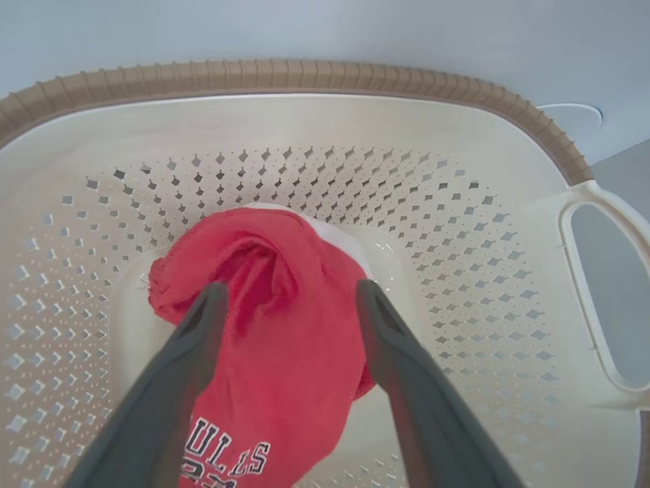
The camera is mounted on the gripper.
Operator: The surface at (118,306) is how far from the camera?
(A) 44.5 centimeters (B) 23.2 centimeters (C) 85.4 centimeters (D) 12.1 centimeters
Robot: B
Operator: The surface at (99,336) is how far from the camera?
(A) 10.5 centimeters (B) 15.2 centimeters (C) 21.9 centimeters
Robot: C
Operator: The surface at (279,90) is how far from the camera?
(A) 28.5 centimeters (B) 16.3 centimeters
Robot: B
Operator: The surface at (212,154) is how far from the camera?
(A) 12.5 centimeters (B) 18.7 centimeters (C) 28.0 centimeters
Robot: B
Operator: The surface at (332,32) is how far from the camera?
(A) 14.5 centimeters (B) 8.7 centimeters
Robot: A
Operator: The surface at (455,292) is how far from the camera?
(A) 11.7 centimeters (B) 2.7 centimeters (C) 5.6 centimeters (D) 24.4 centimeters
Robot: D
